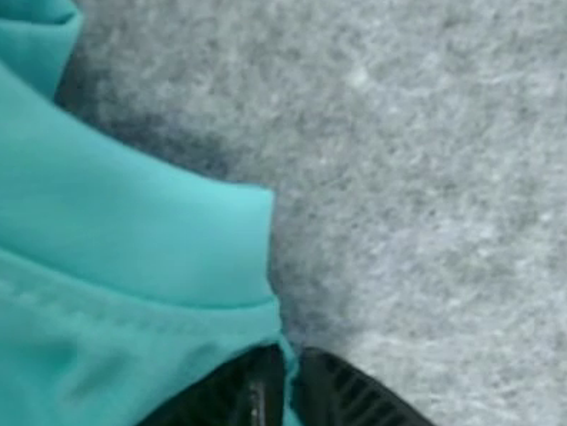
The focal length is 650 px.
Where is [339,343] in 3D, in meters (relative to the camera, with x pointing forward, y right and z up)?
(0.121, 0.010, -0.025)

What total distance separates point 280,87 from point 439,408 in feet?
0.219

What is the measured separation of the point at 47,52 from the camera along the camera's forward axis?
11.9cm

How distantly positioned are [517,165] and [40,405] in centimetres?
9.8

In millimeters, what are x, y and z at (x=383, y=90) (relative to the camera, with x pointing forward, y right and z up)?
(119, 18, 22)

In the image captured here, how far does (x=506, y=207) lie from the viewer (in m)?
0.117

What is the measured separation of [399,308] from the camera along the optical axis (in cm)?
12.0

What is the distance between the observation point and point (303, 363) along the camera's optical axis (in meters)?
0.117

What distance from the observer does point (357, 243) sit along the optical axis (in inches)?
4.73

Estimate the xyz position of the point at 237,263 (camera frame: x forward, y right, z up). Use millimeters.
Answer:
(116, -8, -9)

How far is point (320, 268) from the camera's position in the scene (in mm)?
121

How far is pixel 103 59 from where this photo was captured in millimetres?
124

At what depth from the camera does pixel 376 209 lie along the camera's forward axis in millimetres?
119

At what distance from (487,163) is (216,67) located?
0.053 metres

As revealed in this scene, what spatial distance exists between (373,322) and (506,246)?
2.8 centimetres

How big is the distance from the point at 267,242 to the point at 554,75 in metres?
0.060

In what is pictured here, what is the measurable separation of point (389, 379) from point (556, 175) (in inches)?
1.93

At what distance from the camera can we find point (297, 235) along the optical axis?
0.121 meters
